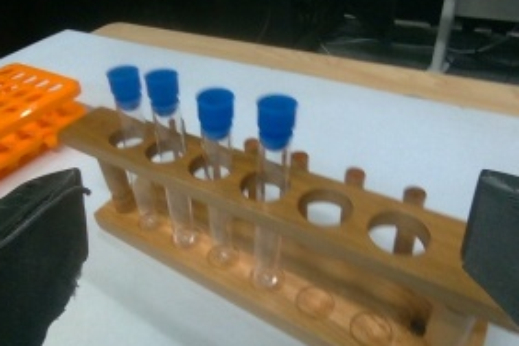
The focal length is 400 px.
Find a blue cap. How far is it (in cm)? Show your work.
Location: (212, 98)
Edge pixels: (215, 89), (215, 138)
Span in pixels = 138 - 89 = 49 px
Physical span: about 2.1 cm
Distance from the camera = focal length * physical span / span in pixels = 400 * 2.1 / 49 = 17.1 cm
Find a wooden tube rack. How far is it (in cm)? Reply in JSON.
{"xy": [359, 297], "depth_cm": 21.1}
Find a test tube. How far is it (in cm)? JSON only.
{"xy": [161, 78], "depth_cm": 19.0}
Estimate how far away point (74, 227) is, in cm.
8.1
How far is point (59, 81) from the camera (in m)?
0.390
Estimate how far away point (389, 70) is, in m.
0.475
